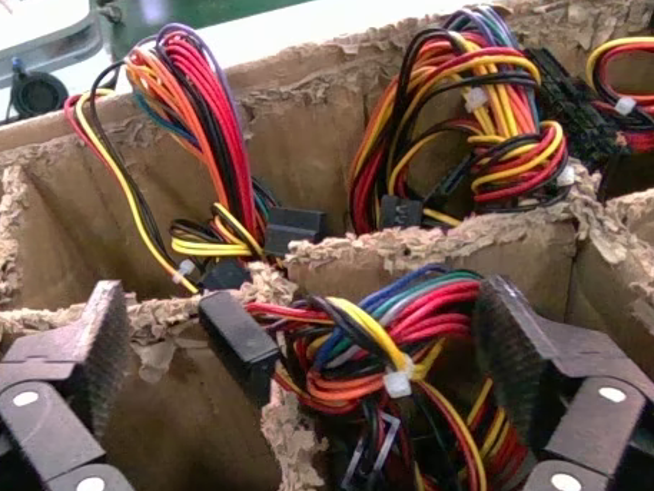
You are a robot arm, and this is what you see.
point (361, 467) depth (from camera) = 15.4 centimeters
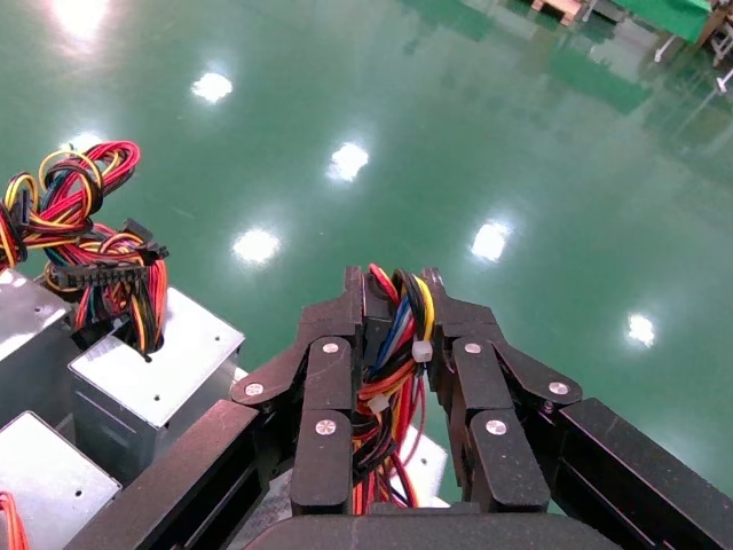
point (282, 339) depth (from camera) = 154.5 centimeters
